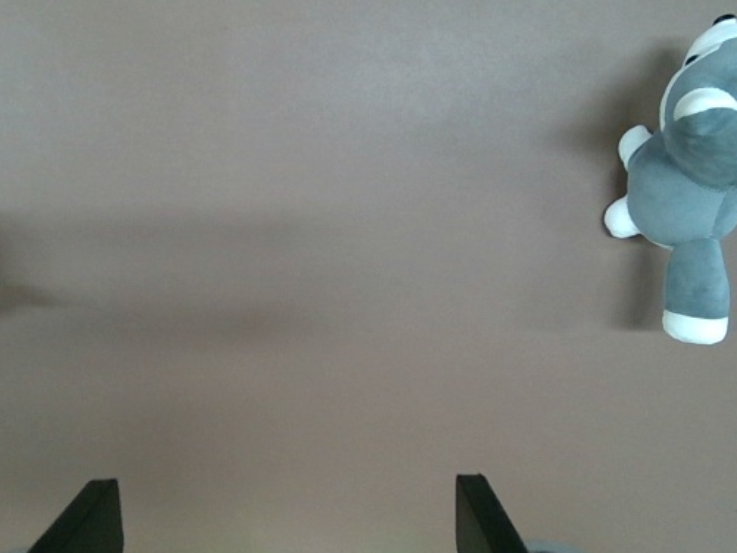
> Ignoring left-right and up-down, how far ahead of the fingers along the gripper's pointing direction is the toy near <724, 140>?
10.8 inches.
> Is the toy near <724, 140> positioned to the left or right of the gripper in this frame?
Right.
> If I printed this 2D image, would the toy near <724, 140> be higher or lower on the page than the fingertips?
Higher.
